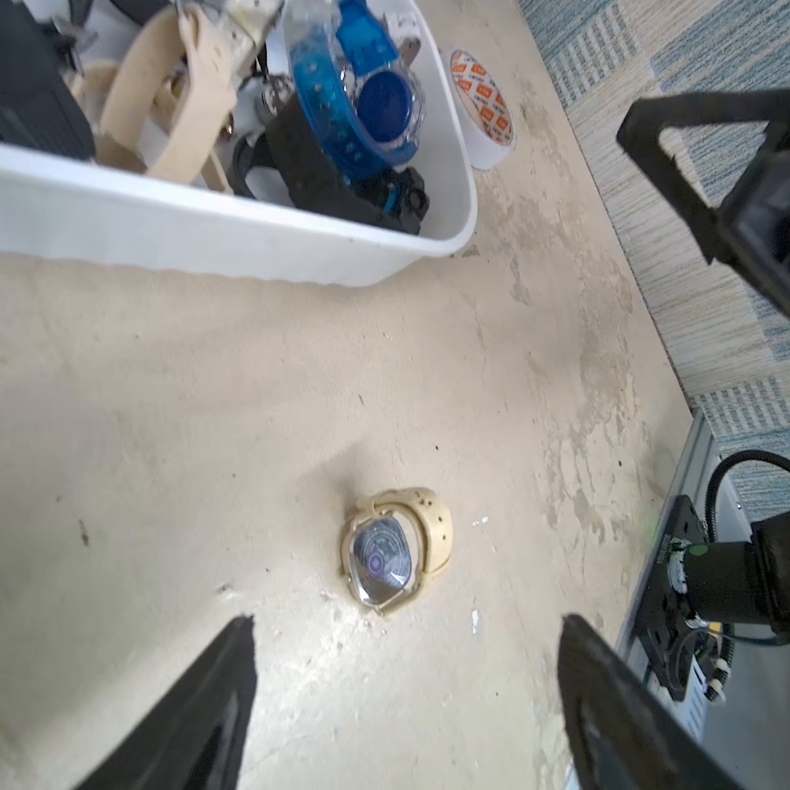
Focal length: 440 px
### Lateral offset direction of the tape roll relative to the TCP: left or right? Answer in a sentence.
From the hand's current position, the tape roll is to the right.

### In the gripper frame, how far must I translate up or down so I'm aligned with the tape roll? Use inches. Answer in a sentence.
The gripper's vertical error to the tape roll, expressed in its own frame, is 4.7 in up.

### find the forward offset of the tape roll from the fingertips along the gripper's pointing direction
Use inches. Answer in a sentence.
The approach-axis offset between the TCP and the tape roll is 15.5 in.

